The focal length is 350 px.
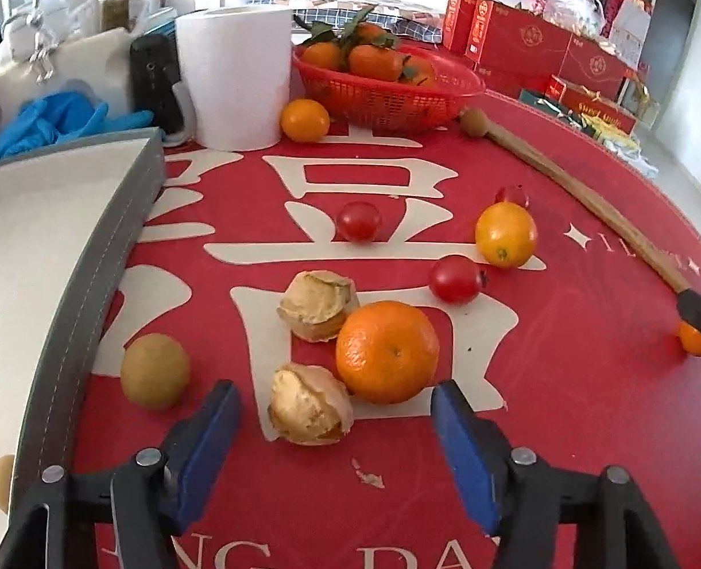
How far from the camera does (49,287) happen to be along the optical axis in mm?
133

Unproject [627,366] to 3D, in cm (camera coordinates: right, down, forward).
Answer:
(15.3, 4.3, 14.5)

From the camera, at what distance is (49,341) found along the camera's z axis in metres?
0.086

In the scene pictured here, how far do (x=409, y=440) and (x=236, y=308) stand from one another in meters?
0.087

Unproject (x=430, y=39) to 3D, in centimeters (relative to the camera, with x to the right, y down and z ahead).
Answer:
(35.7, -106.0, 122.9)

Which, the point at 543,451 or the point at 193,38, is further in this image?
the point at 193,38

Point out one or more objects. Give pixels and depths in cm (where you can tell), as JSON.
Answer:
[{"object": "counter", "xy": [573, 422], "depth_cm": 12.4}, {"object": "white tray", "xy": [0, 272]}, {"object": "husked fruit", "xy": [308, 411], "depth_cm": 9.7}, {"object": "large orange", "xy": [387, 351], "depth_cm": 10.7}, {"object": "red basket", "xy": [390, 100], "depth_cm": 22.0}]

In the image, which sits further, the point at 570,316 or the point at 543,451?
the point at 570,316

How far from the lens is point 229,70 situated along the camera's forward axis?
17.9cm

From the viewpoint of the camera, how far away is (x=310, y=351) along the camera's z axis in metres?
0.135

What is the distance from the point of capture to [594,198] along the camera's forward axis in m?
0.235

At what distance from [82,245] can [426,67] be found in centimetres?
30.9

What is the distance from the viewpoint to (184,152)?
0.218 m

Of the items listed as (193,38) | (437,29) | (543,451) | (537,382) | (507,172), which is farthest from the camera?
(437,29)

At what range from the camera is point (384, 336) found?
0.357ft

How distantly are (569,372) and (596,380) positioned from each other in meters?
0.018

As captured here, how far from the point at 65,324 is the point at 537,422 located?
188 millimetres

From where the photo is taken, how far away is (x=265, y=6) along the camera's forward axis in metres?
0.182
